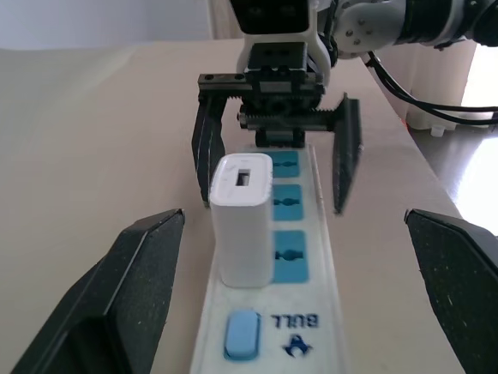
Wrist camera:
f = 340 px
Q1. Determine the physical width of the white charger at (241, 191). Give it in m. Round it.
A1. 0.02 m.

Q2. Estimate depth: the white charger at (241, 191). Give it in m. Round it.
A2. 0.12 m.

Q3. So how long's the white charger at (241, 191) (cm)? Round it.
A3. 6 cm.

